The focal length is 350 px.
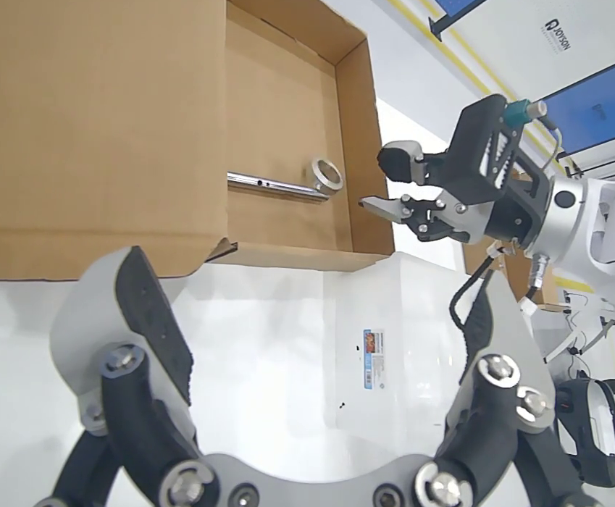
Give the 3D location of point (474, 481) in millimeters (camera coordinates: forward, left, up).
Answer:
(60, -30, -41)

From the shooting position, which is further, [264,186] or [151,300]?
[264,186]

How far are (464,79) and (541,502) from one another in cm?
351.5

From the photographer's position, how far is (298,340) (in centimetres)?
37.5

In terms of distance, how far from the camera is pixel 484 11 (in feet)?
9.204

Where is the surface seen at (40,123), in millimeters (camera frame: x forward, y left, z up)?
(245, 194, 94)

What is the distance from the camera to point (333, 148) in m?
0.480

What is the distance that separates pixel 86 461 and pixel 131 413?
2.3 centimetres

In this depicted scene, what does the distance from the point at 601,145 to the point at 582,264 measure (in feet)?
18.730

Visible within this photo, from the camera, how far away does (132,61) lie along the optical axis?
0.279m

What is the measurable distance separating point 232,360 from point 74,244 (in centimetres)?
16.6

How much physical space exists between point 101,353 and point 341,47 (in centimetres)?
51.0

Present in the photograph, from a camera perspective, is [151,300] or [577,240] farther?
[577,240]

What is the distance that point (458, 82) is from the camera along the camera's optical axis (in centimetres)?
282.5

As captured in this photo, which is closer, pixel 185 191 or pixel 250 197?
pixel 185 191

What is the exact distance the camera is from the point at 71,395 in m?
0.236

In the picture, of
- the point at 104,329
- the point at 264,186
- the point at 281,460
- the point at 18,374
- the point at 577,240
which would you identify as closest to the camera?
the point at 104,329

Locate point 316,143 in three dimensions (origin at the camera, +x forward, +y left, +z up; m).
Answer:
(0.459, -0.012, 0.146)

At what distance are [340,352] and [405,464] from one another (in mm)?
346

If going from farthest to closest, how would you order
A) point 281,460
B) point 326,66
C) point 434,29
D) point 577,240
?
1. point 434,29
2. point 326,66
3. point 281,460
4. point 577,240

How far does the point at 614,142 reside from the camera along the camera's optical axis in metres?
4.328

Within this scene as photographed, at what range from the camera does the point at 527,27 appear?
2.975 m

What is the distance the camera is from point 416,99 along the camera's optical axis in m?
2.170
